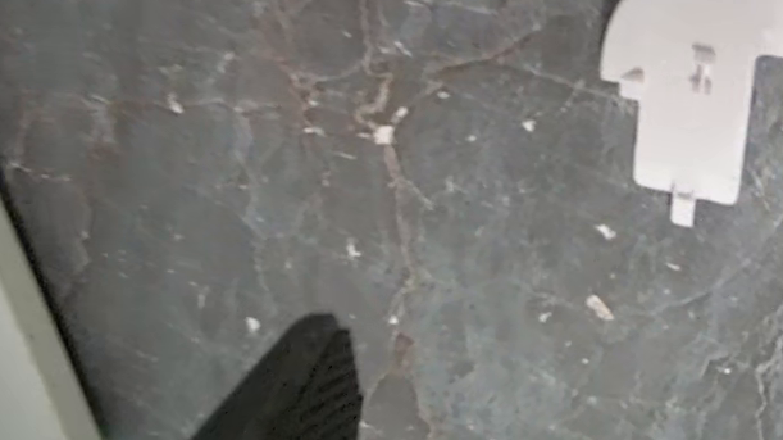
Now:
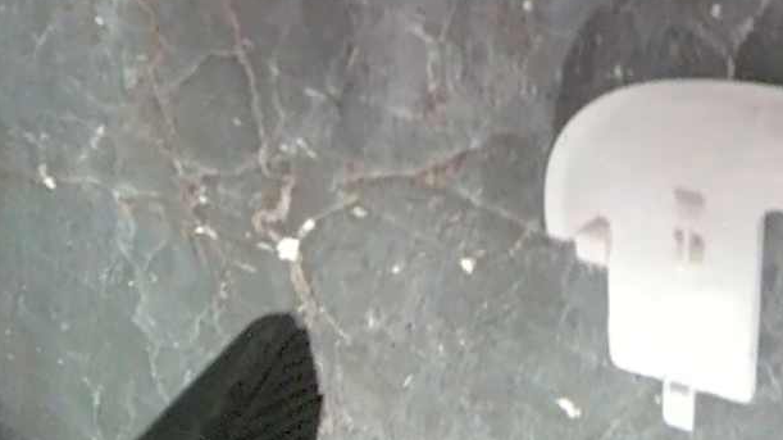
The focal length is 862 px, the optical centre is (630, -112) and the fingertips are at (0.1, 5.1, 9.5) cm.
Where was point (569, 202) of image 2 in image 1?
[616, 61]
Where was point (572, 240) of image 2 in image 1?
[615, 86]
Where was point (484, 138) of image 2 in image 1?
[543, 22]
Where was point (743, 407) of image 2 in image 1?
[734, 207]
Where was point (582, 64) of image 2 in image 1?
out of view
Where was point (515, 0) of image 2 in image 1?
out of view
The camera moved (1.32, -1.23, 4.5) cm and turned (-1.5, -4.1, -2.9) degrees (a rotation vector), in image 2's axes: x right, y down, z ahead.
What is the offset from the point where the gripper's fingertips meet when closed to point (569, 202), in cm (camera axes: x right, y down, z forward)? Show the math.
In image 1: (616, 61)
Lens distortion: small
Without the rotation = (616, 61) rotated by (1.5, 4.1, 2.9) degrees = (669, 38)
Disparity in y = 38 - 202 = -164 px
Pixels from centre = 38 - (-112) = 150 px
Depth = (focal length × move down - pixels from centre × move ahead) / disparity = (862 × (-1.23) - 150 × 4.5) / (-164) = (-1060.26 - 675) / (-164) = -1735.26 / (-164) = 10.6 cm
Right of the camera ≈ -0.8 cm
Down from the camera ≈ 3.6 cm
Offset = (right, down, depth) - fingertips = (-0.8, 3.6, 10.6) - (0.1, 5.1, 9.5) = (-0.9, -1.5, 1.1) cm
If I closed now, would that point be between the fingertips? no
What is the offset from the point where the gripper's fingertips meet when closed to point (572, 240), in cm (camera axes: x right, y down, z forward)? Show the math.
In image 1: (615, 86)
Lens distortion: small
Without the rotation = (615, 86) rotated by (1.5, 4.1, 2.9) degrees = (667, 63)
Disparity in y = 63 - 240 = -177 px
Pixels from centre = 63 - (-112) = 175 px
Depth = (focal length × move down - pixels from centre × move ahead) / disparity = (862 × (-1.23) - 175 × 4.5) / (-177) = (-1060.26 - 787.5) / (-177) = -1847.76 / (-177) = 10.4 cm
Right of the camera ≈ -0.7 cm
Down from the camera ≈ 4.0 cm
Offset = (right, down, depth) - fingertips = (-0.7, 4.0, 10.4) - (0.1, 5.1, 9.5) = (-0.8, -1.1, 0.9) cm
If I closed now, would that point be between the fingertips? maybe
